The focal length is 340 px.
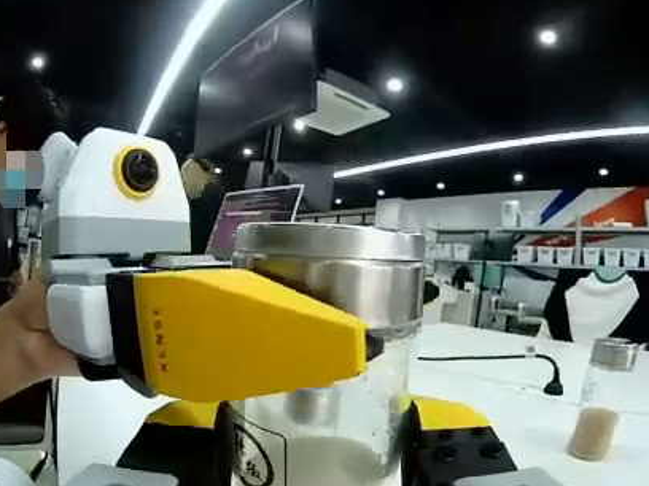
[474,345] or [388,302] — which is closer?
[388,302]

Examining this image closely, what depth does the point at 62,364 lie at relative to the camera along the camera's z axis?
0.403 feet

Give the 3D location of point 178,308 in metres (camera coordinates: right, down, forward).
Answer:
(-0.026, 0.012, 0.055)

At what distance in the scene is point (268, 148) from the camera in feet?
3.10

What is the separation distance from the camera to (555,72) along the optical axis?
7.665 ft

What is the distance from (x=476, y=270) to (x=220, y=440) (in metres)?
4.23

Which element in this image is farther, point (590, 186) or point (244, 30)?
point (590, 186)

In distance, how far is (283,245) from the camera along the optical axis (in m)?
0.07

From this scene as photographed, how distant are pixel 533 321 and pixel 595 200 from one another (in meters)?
2.27

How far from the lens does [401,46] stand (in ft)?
8.53

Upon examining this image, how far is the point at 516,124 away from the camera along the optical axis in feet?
11.42

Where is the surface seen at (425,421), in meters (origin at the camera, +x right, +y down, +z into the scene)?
(0.029, 0.052, 0.084)

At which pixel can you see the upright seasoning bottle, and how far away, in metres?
(325, 407), 0.074 metres

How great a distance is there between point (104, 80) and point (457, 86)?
407.9 centimetres

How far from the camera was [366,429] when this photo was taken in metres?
0.08

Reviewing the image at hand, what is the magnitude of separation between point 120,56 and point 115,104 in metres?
1.20

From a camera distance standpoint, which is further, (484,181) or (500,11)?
(484,181)

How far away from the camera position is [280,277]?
0.07m
